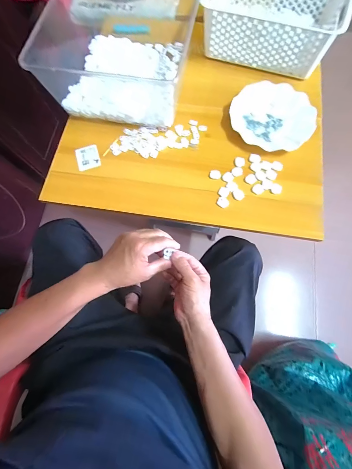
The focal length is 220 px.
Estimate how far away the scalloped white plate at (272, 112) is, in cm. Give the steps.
Edge pixels: (229, 116), (317, 116)
Actual span ≈ 20.2 cm
Span in the image = 317 − 229 = 88 px
Distance from the camera = focal length × actual span / span in the image = 220 × 20.2 / 88 = 50.5 cm
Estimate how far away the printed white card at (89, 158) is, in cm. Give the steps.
Edge pixels: (76, 161), (99, 155)
Actual span ≈ 5.5 cm
Span in the image = √((99 − 76)² + (161 − 155)²) = 24 px
Distance from the camera = focal length × actual span / span in the image = 220 × 5.5 / 24 = 50.4 cm
